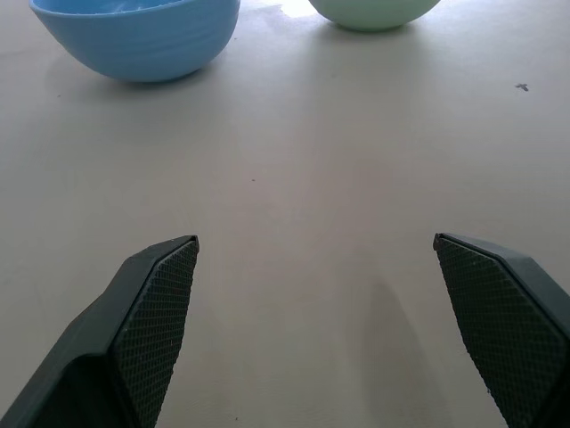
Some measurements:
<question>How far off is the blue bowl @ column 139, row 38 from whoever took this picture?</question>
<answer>It's about 18.7 centimeters away.</answer>
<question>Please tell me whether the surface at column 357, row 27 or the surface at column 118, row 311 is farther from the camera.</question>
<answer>The surface at column 357, row 27 is further away.</answer>
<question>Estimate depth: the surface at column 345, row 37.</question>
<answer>The surface at column 345, row 37 sits about 26.8 centimeters away.</answer>
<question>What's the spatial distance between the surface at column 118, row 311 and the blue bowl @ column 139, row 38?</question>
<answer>roughly 17.4 centimeters</answer>
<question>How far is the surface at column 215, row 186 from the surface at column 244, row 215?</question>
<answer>That's roughly 2.4 centimeters.</answer>
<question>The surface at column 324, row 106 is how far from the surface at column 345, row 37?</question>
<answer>Best guess: 10.2 centimeters.</answer>
